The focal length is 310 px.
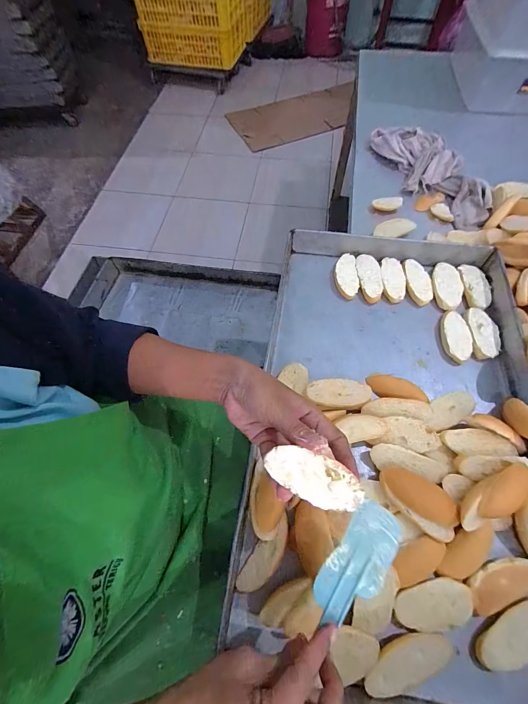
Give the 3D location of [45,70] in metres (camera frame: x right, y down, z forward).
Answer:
(-1.242, -1.601, 1.788)

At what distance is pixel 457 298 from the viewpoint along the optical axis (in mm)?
531

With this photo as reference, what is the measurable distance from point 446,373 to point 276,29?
2.69 m

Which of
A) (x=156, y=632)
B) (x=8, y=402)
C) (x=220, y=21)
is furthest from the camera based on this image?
(x=220, y=21)

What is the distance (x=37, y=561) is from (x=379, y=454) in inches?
14.34

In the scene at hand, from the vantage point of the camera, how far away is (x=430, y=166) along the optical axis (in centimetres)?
66.2

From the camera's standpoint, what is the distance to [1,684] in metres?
0.14

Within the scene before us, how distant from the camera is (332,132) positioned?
1.77m

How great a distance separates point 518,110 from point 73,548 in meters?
1.25

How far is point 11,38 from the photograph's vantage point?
1.69 metres

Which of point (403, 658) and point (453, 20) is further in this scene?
point (453, 20)

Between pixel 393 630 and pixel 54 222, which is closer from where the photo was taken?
pixel 393 630

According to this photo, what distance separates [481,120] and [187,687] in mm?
1248

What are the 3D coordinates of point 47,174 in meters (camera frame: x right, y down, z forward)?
(-1.236, -1.013, 1.794)

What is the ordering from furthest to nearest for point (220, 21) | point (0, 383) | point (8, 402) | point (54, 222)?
point (220, 21) → point (54, 222) → point (8, 402) → point (0, 383)

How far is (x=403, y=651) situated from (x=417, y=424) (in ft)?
0.78

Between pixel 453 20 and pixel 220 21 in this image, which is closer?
pixel 453 20

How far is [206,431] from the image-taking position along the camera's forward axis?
1.438 ft

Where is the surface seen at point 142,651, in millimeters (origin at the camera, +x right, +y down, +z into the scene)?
(-132, 325, 342)

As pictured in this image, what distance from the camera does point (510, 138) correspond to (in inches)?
33.72

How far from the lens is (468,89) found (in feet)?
2.66

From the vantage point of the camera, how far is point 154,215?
1665 millimetres

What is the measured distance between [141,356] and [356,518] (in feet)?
0.86
